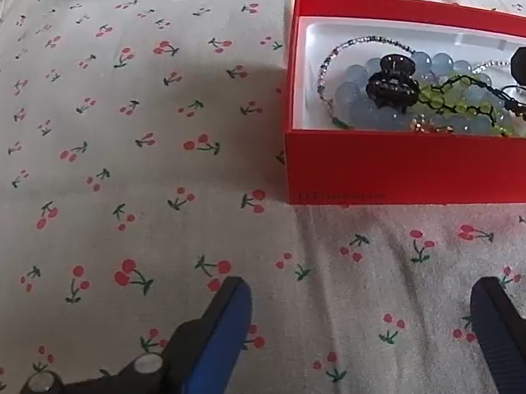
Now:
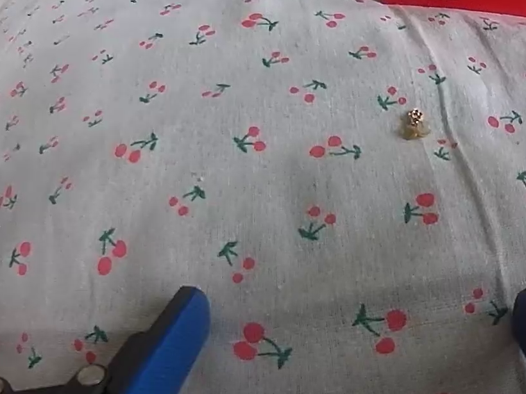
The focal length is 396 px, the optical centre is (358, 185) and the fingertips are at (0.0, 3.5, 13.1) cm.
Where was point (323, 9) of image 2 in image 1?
[207, 249]
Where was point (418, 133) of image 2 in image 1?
out of view
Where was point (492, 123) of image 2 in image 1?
out of view
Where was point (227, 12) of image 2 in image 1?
[100, 242]
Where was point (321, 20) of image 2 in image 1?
[201, 279]
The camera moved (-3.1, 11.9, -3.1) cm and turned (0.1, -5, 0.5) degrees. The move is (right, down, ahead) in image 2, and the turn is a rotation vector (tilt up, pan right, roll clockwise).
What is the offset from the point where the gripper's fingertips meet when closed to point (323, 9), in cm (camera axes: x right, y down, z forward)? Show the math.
Match in image 1: (207, 249)
Lens distortion: noticeable, but triangulation still works here
Without the rotation = (207, 249) rotated by (-0.1, 5, -0.5) degrees = (246, 249)
Disparity in y = 249 - 9 = 240 px
Pixels from centre = 249 - 185 = 64 px
Depth = (focal length × move down - pixels from centre × move ahead) / disparity = (396 × 11.9 - 64 × (-3.1)) / 240 = (4712.4 - (-198.4)) / 240 = 4910.8 / 240 = 20.5 cm
Right of the camera ≈ -2.0 cm
Down from the camera ≈ -9.8 cm
From the fingertips = (right, down, depth) - fingertips = (-2.0, -9.8, 20.5) - (0.0, 3.5, 13.1) = (-2.0, -13.3, 7.4) cm
Would the fingertips close on that exact spot? no
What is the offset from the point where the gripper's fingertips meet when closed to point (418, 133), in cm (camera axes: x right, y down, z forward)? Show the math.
Match in image 1: out of view, so can't triangulate
Estimated depth ≈ 15.2 cm
Right of the camera = (x - centre x) × depth / focal length = (418 - 358) × 15.2 / 396 = 2.3 cm
Down from the camera = (y - centre y) × depth / focal length = (133 - 185) × 15.2 / 396 = -2.0 cm
From the fingertips = (right, down, depth) - fingertips = (2.3, -2.0, 15.2) - (0.0, 3.5, 13.1) = (2.3, -5.5, 2.1) cm
Would the fingertips close on that exact spot? no
